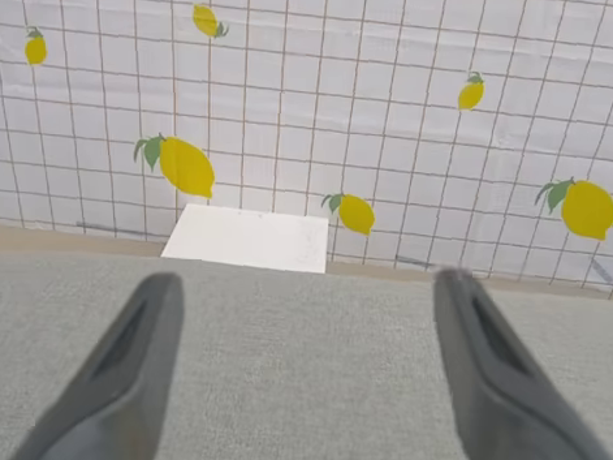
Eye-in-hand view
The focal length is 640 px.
### Judging from the image, how far is the spot at pixel (42, 52) from the spot at pixel (547, 97), in cm? Format: JSON
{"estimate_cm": 68.0}

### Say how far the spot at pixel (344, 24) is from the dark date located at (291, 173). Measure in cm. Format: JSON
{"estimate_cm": null}

### Point to the lemon-patterned wall panel, then give the depth in cm. Format: JSON
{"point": [233, 35], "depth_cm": 82.9}

